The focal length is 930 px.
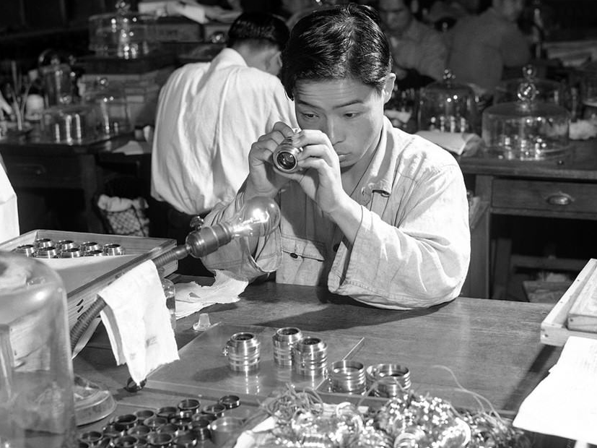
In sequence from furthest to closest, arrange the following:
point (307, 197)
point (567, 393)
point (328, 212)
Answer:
point (307, 197) → point (328, 212) → point (567, 393)

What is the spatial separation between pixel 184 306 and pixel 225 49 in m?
2.13

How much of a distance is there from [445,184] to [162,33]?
420 centimetres

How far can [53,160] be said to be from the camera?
188 inches

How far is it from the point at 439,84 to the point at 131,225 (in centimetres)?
180

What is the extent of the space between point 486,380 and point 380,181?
0.68 meters

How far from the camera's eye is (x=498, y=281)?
472 cm

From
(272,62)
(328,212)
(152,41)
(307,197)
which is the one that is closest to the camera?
(328,212)

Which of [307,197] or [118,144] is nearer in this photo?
[307,197]

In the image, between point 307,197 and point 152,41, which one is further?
point 152,41

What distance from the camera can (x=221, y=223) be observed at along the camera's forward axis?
1558 mm

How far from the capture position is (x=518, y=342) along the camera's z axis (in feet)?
6.12

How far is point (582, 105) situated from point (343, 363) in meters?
3.84

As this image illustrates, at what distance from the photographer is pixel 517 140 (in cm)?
435

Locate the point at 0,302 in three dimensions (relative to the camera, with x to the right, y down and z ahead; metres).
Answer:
(-0.43, 0.11, 1.35)

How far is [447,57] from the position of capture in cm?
694

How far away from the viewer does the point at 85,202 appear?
4.80 meters

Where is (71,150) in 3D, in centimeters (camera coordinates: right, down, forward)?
(-114, -37, 469)

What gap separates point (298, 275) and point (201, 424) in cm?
90

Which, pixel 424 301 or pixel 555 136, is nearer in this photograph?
pixel 424 301

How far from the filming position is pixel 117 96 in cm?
527

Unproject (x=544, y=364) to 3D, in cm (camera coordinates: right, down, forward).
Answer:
(47, 27, 176)

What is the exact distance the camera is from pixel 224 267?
2.29 meters
